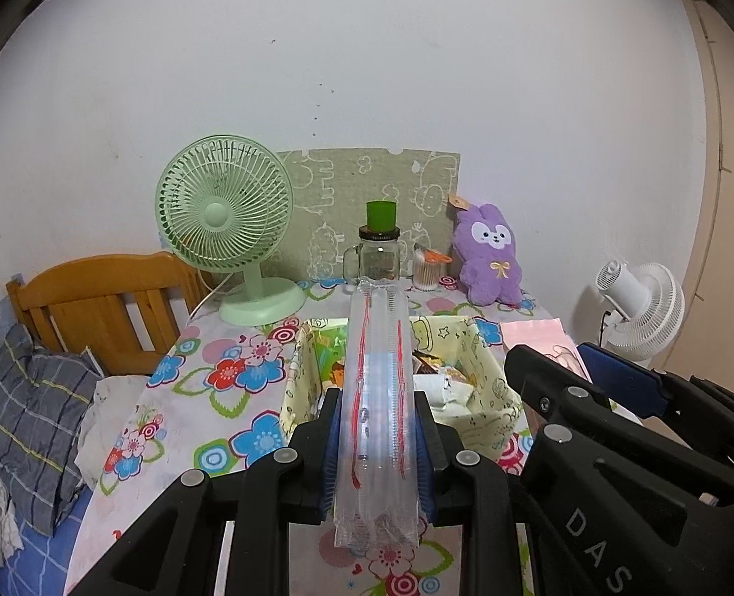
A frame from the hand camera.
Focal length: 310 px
> Is distance camera to the point at (453, 565) smaller than 30 cm?
Yes.
> Can you tell how much farther the camera is from the point at (551, 139) than from the point at (227, 78)? (Unit: centimetres)
10.0 cm.
> Could you check if the point at (608, 232) is closer to the camera than 100 cm?
Yes.
> Along the viewing direction, how far away is the point at (462, 464)? (Unit: centimetres)
6.8 cm.
> Now determine: the point at (342, 298) or the point at (628, 249), which is farther from the camera?
The point at (628, 249).
> Length of the straight line joining the point at (227, 78) and the point at (453, 565)? (Unit: centimetres)
81.0 cm.
